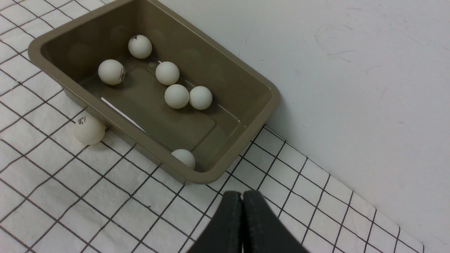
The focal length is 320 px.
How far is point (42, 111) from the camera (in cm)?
46.2
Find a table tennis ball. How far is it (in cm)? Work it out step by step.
Location: (111, 70)
Opposite edges: (98, 72), (124, 72)
Span in the image = 124 - 98 = 26 px
Real span ~ 4.0 cm
Depth = focal length * real span / span in the image = 320 * 4.0 / 26 = 49.2 cm
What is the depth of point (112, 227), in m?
0.404
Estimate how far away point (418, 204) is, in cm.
50.1
